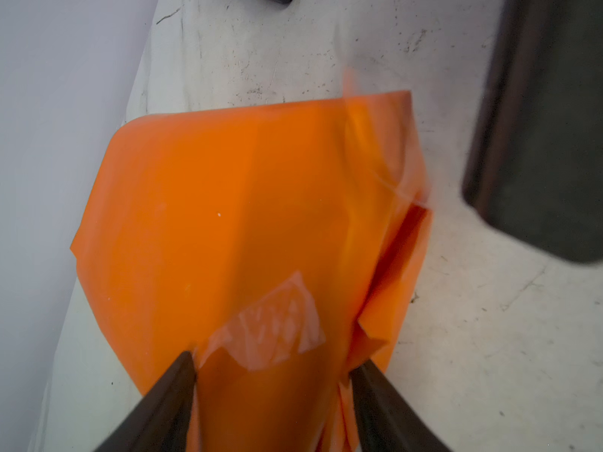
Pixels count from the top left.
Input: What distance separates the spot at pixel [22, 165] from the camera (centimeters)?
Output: Around 30.8 cm.
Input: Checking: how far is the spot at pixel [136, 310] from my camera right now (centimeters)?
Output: I'd estimate 11.8 cm.
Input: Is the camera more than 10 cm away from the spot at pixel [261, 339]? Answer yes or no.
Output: No.
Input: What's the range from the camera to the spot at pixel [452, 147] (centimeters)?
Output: Estimated at 13.8 cm.
